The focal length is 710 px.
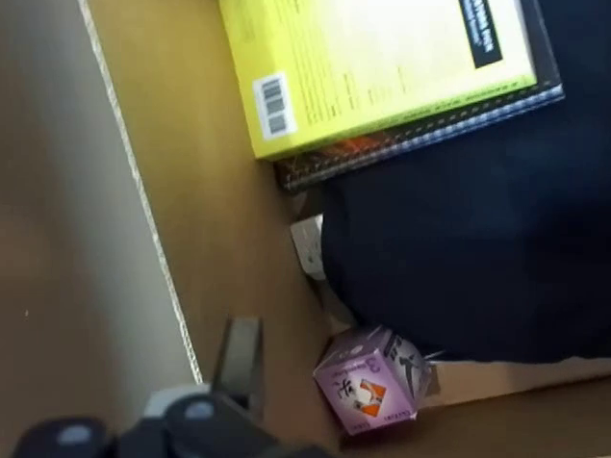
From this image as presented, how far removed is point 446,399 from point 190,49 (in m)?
0.345

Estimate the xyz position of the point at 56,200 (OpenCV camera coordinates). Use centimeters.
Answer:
(-12.8, -1.4, 36.9)

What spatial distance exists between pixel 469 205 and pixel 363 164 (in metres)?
0.086

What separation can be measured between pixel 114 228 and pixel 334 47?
0.228 metres

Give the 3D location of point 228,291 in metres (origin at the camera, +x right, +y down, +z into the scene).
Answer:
(-0.048, 0.039, 0.438)

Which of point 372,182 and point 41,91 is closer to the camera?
point 41,91

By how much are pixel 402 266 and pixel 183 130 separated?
0.196 m

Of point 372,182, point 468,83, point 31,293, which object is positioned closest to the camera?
point 31,293

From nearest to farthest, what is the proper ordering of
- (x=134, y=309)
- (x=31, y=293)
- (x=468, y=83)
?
(x=31, y=293) < (x=134, y=309) < (x=468, y=83)

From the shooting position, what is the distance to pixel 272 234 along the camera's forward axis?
0.538 meters

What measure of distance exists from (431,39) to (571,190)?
145 mm

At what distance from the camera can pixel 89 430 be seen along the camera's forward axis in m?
0.108

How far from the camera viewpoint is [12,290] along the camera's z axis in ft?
1.096

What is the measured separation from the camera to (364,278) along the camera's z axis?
53.5 cm

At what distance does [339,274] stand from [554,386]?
205 mm

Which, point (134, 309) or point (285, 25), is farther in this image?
point (285, 25)

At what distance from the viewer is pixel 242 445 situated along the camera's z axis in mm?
105

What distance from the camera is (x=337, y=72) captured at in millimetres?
518

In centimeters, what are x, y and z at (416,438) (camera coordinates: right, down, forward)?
(8.5, 16.1, 52.9)

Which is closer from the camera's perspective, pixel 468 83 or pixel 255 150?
pixel 468 83

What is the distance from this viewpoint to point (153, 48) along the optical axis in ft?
1.382

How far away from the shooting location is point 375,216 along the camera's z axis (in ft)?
1.737

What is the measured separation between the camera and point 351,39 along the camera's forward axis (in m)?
0.514
